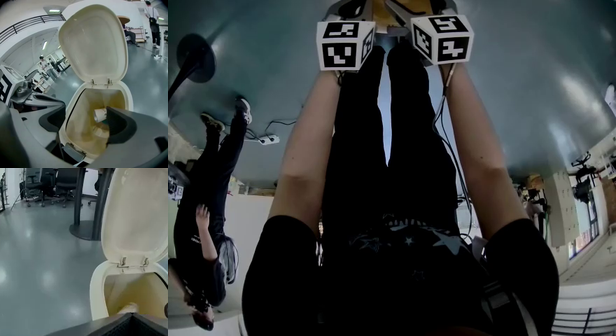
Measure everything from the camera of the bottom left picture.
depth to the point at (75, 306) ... 510 mm
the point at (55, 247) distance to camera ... 908 mm
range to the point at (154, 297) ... 210 mm
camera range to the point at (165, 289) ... 169 mm
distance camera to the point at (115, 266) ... 195 mm
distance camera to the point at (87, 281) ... 630 mm
